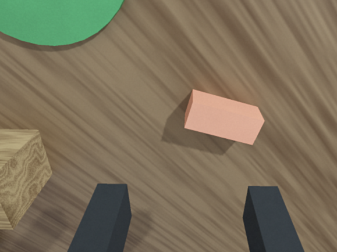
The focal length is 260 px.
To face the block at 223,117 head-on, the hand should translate 19 mm to the right and 11 mm up.
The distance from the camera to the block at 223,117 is 139 mm.
